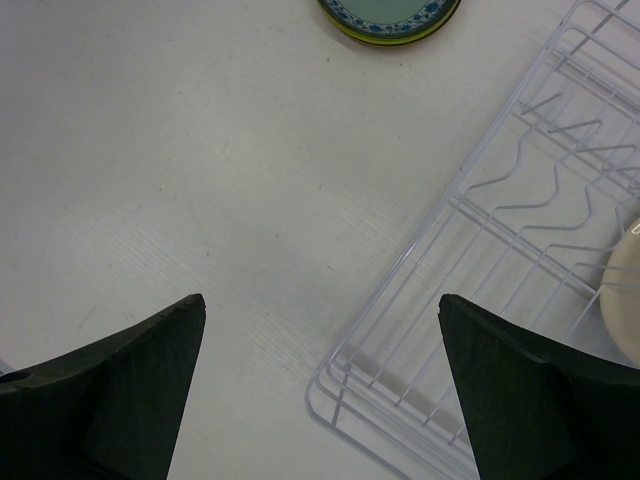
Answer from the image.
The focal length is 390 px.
[request] Is it a move to the right to line the TCP up with the plate at (378,22)? Return JSON.
[reply] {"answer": true}
[request] Where is the rack at (521,235) left-right relative to the gripper fingers, and how far in m? Return JSON. Positive means right.
[reply] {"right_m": 0.195}
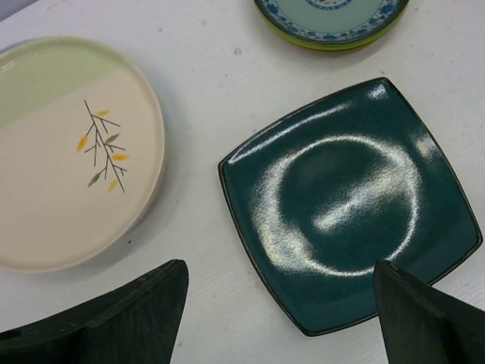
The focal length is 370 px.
[request] Is it a move to the right to line the TCP up with the top plate at (321,23)? Return JSON.
[reply] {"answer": true}
